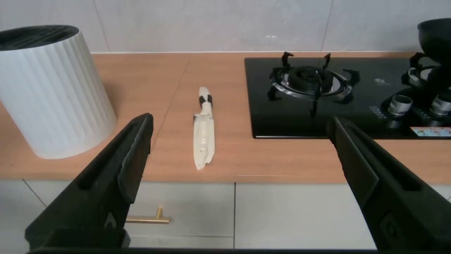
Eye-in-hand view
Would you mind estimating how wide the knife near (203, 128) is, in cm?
about 4.1 centimetres

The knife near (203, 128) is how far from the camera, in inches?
about 17.0 inches

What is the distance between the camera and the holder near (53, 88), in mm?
about 356 millimetres

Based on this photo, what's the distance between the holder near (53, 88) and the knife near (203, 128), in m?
about 0.249 metres

